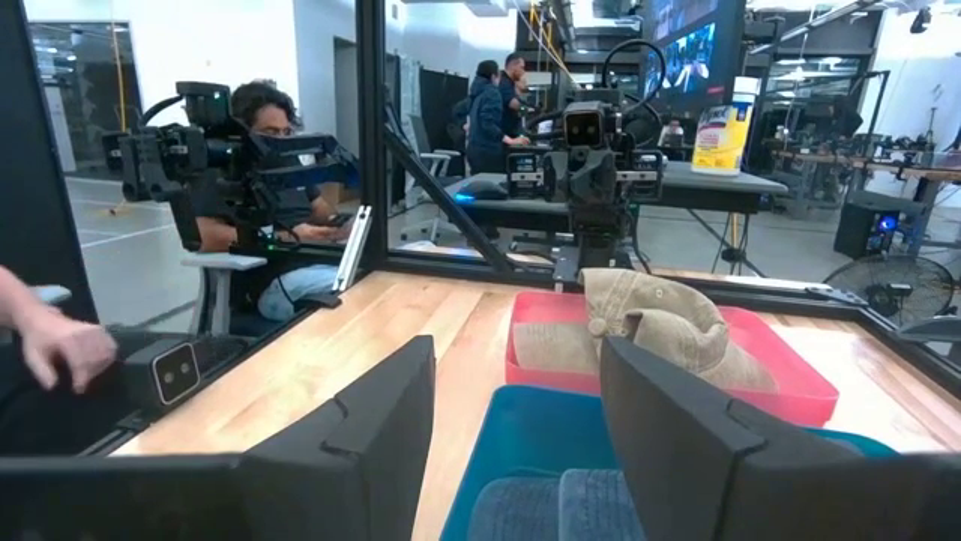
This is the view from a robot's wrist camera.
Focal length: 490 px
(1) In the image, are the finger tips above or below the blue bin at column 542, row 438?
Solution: above
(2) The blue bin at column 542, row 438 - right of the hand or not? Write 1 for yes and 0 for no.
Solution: 1
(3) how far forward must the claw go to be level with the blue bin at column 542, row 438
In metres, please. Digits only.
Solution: 0.203
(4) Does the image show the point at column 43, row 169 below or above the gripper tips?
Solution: above
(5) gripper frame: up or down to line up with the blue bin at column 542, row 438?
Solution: down
